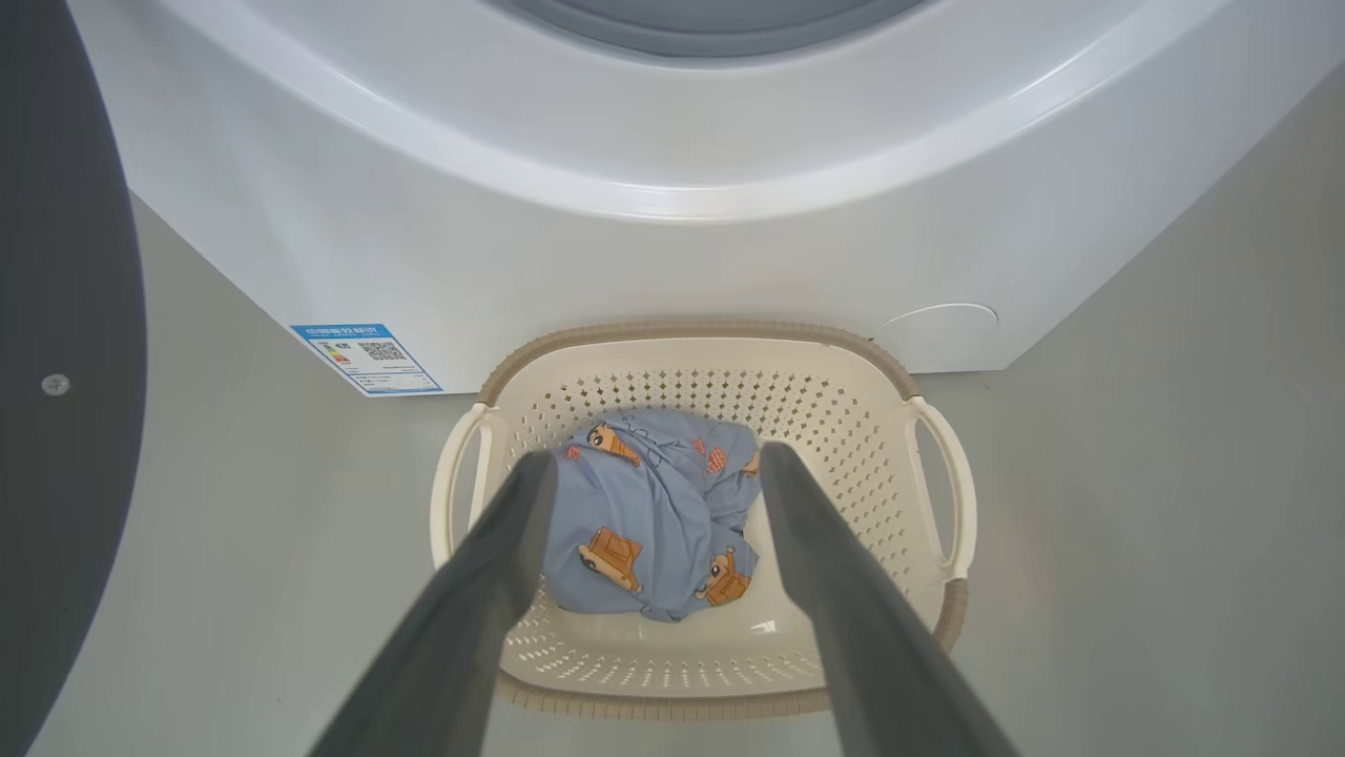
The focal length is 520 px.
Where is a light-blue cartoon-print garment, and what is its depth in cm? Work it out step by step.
Pixel: (650, 525)
Edge pixels: (646, 617), (661, 408)
Size in pixels = sqrt((661 - 646)^2 + (617 - 408)^2) = 210 px
Actual size ≈ 15.3 cm
Distance from the camera = focal length * actual size / size in pixels = 520 * 15.3 / 210 = 37.9 cm
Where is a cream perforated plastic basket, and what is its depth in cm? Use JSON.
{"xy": [705, 335], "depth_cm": 35.9}
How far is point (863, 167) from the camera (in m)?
0.271
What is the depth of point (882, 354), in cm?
34.2
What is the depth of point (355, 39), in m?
0.205
